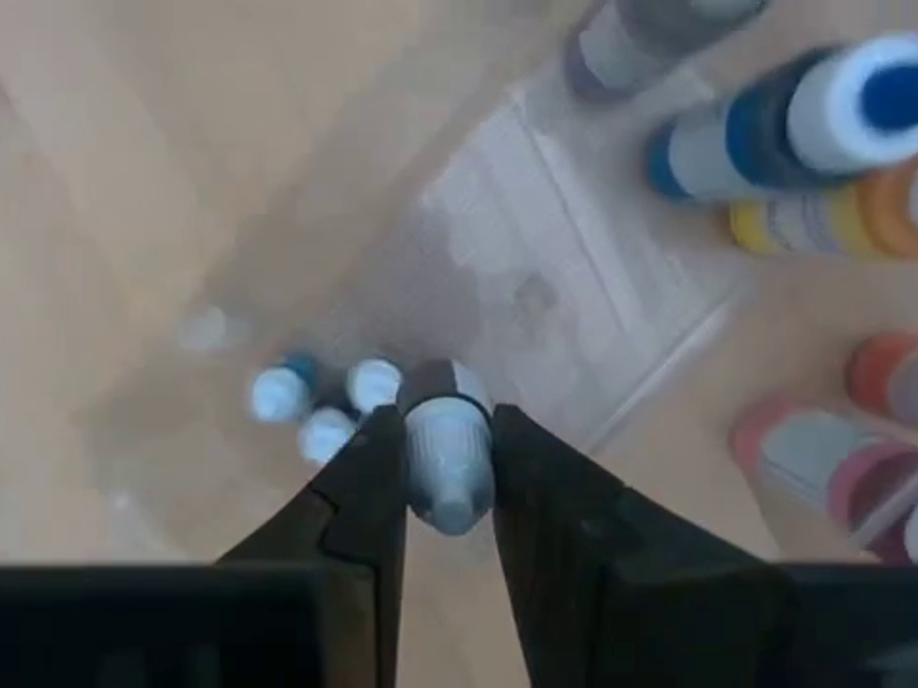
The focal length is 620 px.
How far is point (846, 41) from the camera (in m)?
0.222
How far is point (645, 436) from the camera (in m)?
0.246
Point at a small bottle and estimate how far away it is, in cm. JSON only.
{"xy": [840, 115], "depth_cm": 13.7}
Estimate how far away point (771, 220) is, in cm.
20.2
